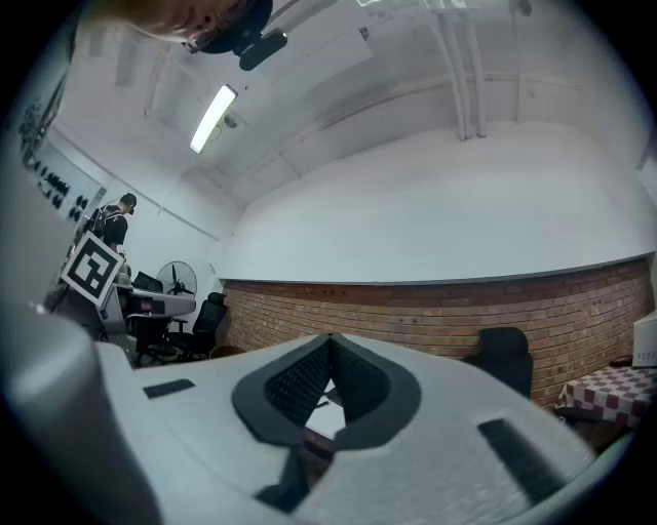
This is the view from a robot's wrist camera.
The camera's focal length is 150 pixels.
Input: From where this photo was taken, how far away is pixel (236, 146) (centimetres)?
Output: The range from the camera to pixel (236, 146) is 188.7 cm.
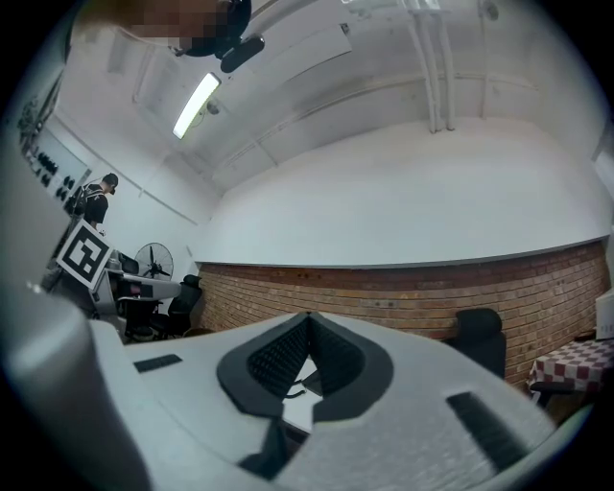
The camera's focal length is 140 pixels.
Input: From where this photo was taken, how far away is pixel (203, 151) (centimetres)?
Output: The range from the camera to pixel (203, 151) is 212.9 cm.
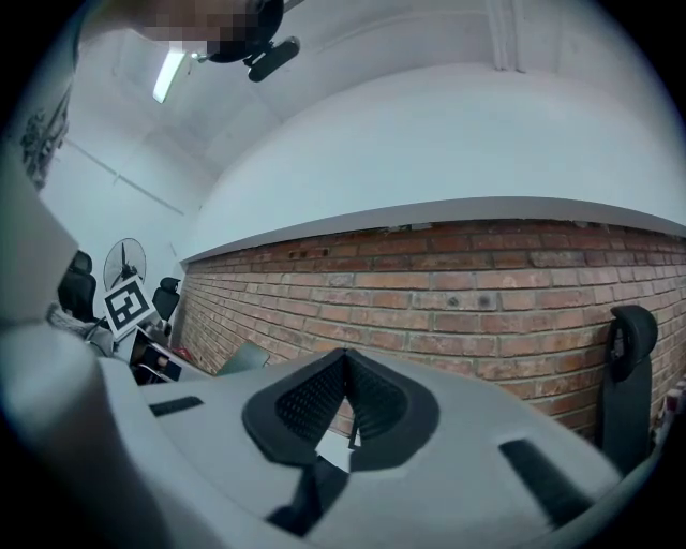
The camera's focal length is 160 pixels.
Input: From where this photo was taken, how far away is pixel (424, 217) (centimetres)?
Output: The range from the camera to pixel (424, 217) is 42.2 cm.
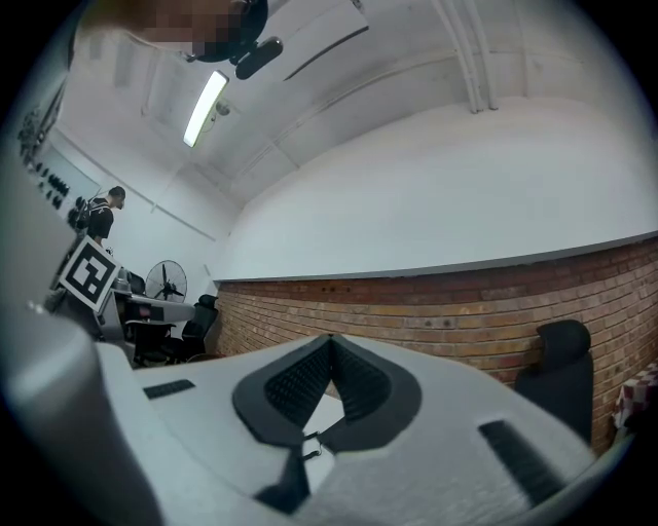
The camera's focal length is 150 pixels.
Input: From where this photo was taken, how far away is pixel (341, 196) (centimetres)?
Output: The range from the camera to pixel (341, 196) is 114.8 cm.
